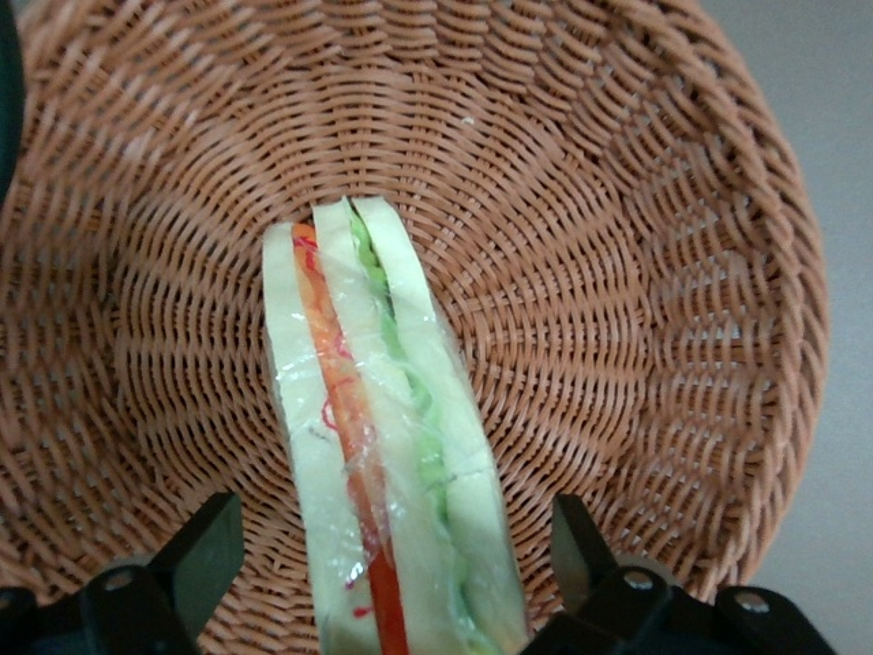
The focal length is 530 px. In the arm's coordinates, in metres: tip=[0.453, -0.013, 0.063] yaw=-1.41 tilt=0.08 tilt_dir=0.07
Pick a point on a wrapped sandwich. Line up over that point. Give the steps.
Wrapped sandwich: at (389, 450)
Going straight down, the gripper lands at: (400, 504)
Offset right in the picture ≈ 0.000 m
Offset up in the picture ≈ 0.027 m
Picture right, in the arm's axes = (cos(yaw), sin(yaw)) = (cos(-1.41), sin(-1.41)) = (0.160, -0.987)
Picture up, in the arm's axes = (-sin(yaw), cos(yaw)) = (0.987, 0.160)
Move = offset right × picture right + offset up × picture up = 0.000 × (0.160, -0.987) + 0.027 × (0.987, 0.160) = (0.027, 0.004) m
New position = tip + move = (0.453, -0.013) + (0.027, 0.004) = (0.480, -0.009) m
Distance to move = √(0.027² + 0.004²) = 0.027 m
Lined up already (within 0.02 m)? 0.027 ≥ 0.02, so no
